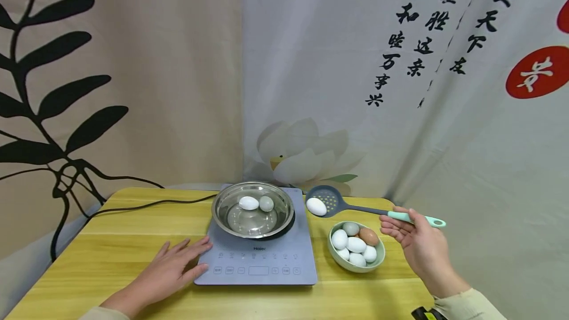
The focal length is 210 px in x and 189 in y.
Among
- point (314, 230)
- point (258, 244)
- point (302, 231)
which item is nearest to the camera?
point (258, 244)

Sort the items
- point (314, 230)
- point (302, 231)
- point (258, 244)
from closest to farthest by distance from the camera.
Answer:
point (258, 244) < point (302, 231) < point (314, 230)

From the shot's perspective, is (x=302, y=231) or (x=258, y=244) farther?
(x=302, y=231)

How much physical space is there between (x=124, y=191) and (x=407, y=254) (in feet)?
2.632

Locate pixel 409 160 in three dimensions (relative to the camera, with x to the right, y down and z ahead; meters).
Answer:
(0.431, -0.001, 0.755)

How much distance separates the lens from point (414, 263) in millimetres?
390

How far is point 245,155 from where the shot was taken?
0.668 metres

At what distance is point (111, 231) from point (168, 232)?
141 millimetres

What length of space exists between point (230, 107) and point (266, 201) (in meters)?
0.309

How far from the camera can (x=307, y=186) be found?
2.639ft

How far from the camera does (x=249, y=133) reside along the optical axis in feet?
2.040

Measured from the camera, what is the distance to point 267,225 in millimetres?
596

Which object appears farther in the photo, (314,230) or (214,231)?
(314,230)

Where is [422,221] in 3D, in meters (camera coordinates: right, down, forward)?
(0.252, 0.127, 0.400)

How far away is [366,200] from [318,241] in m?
0.317

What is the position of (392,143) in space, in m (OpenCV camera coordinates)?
(0.343, -0.060, 0.705)

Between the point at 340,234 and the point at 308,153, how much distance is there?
0.290 metres

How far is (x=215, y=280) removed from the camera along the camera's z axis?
0.460 m

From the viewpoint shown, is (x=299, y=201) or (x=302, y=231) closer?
(x=302, y=231)

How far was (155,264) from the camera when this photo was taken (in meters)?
0.441

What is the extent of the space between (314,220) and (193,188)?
425 mm

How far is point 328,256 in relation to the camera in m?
0.604

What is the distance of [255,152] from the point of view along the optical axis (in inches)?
26.28
